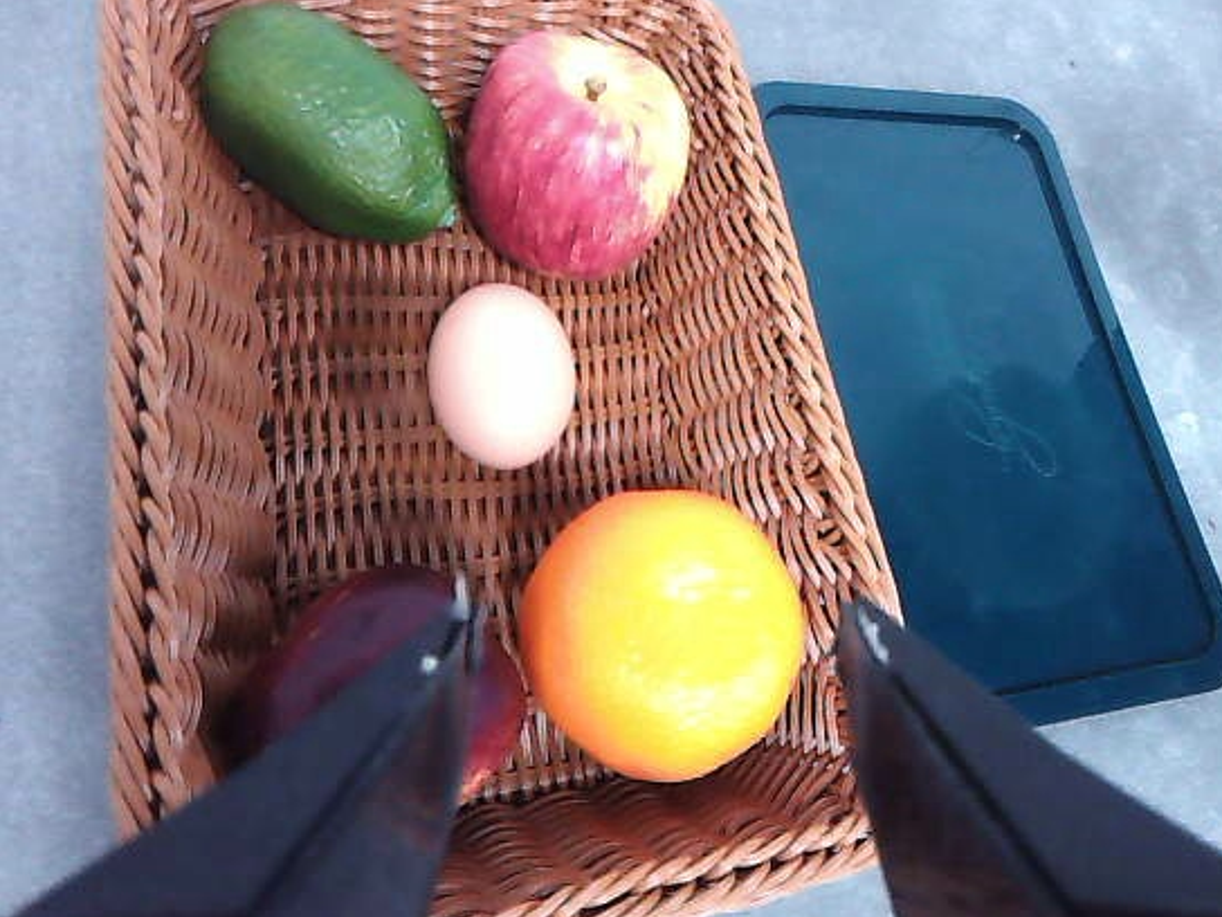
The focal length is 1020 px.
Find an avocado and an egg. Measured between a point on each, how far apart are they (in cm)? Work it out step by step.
Avocado: pixel (315, 113), depth ≈ 29.5 cm
Egg: pixel (499, 353), depth ≈ 29.8 cm
Offset across the image ≈ 8.7 cm
Depth offset = 29.8 - 29.5 = 0.3 cm
Total distance = √(offset across the image² + depth offset²) = √(8.7² + 0.3²) = 8.7 cm
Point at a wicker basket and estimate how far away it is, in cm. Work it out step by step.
Pixel: (279, 461)
Opposite edges: (114, 423), (839, 412)
Apparent size = √((839 - 114)² + (423 - 412)²) = 725 px
Physical size ≈ 19.7 cm
Depth = focal length × physical size / apparent size = 1020 × 19.7 / 725 = 27.7 cm
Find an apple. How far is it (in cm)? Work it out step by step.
Pixel: (576, 165)
Opposite edges: (550, 272), (599, 41)
Apparent size = √((599 - 550)² + (272 - 41)²) = 236 px
Physical size ≈ 7.5 cm
Depth = focal length × physical size / apparent size = 1020 × 7.5 / 236 = 32.4 cm
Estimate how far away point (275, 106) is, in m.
0.294
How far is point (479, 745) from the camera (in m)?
0.241
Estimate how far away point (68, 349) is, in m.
0.307
